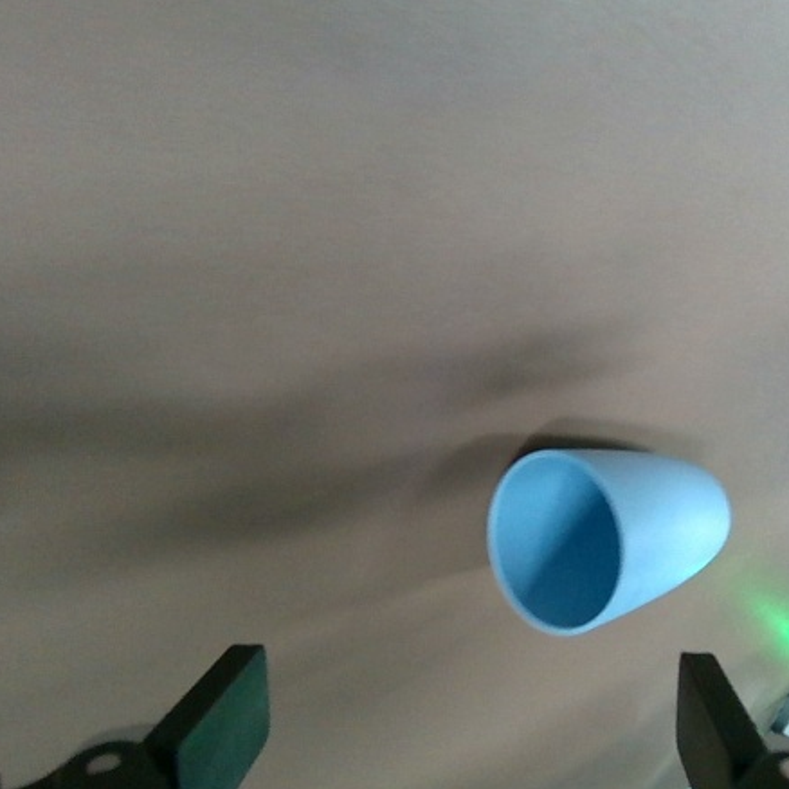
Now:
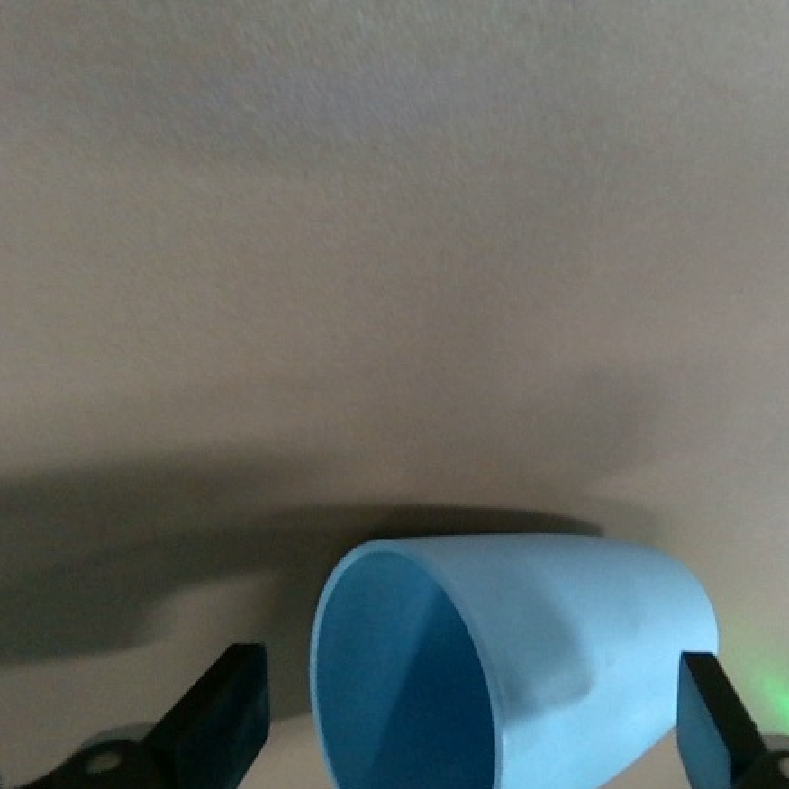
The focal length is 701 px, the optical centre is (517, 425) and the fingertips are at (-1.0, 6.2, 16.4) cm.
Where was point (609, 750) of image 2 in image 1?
[667, 577]
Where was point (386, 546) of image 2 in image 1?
[554, 454]
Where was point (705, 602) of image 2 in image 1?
[724, 506]
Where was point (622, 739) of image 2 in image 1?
[673, 569]
